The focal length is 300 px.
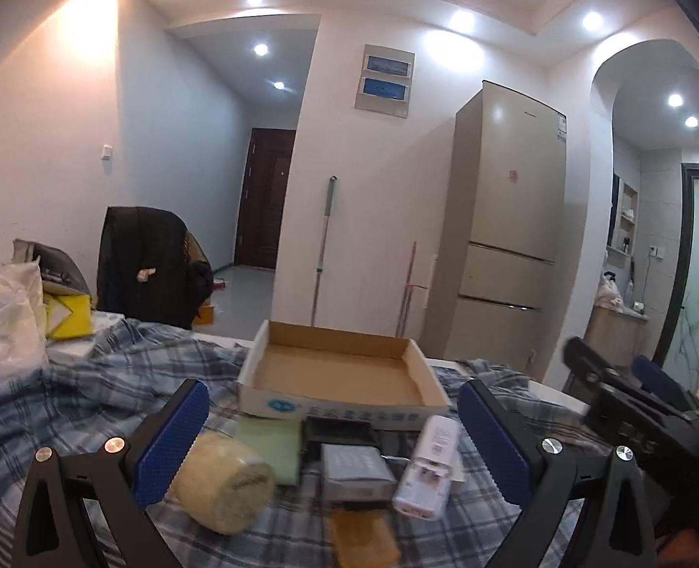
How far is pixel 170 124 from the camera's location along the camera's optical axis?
6.484 feet

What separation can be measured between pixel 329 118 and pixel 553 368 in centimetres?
202.5

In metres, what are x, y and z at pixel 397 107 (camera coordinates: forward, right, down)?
(1.566, 0.301, -1.063)

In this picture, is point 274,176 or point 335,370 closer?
point 335,370

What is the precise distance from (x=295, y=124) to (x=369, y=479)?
4.529 metres

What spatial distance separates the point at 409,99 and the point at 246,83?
239.5cm

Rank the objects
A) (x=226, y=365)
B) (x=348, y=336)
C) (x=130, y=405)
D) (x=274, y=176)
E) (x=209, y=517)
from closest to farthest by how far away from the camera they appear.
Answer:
1. (x=209, y=517)
2. (x=130, y=405)
3. (x=226, y=365)
4. (x=348, y=336)
5. (x=274, y=176)

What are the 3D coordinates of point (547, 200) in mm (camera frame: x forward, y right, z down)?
(1194, 971, -414)

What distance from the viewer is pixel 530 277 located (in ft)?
4.202

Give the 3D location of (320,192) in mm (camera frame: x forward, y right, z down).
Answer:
(1677, -165, -530)

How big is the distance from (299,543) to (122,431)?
18.8 cm

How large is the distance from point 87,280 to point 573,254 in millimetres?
3007

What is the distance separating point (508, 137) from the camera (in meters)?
1.142

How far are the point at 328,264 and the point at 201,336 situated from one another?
1.311 metres

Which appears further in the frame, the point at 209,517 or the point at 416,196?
the point at 416,196

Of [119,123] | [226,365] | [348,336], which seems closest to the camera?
[226,365]

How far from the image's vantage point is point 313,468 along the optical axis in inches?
9.34

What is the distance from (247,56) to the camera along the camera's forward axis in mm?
2145

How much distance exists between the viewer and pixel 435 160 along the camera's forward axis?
163.5cm

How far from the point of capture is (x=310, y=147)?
5.320 feet

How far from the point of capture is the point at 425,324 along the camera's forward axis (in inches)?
69.10

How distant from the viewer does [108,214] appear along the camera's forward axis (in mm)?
1095

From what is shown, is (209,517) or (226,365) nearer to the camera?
(209,517)
